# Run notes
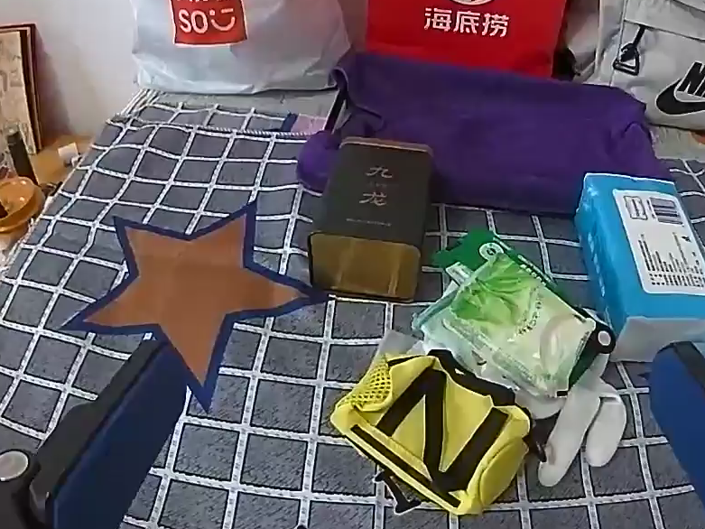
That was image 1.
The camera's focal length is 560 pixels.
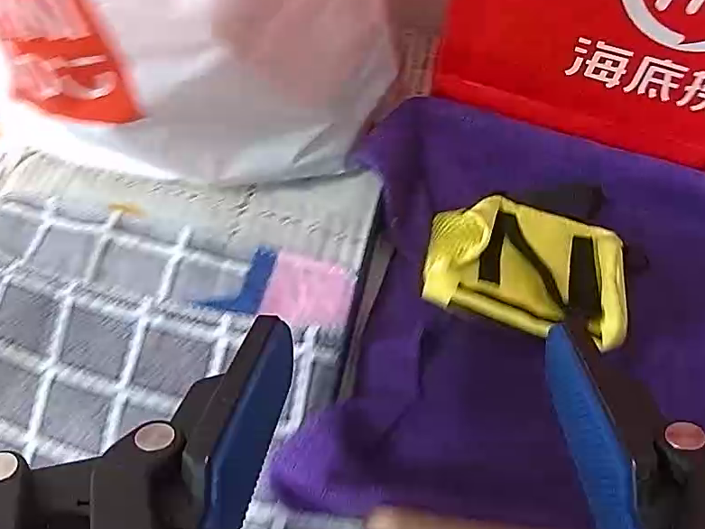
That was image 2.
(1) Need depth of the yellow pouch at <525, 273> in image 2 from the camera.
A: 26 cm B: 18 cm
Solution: A
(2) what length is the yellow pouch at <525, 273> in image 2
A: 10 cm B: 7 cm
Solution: A
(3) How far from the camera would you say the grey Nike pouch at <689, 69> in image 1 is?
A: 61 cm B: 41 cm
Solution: A
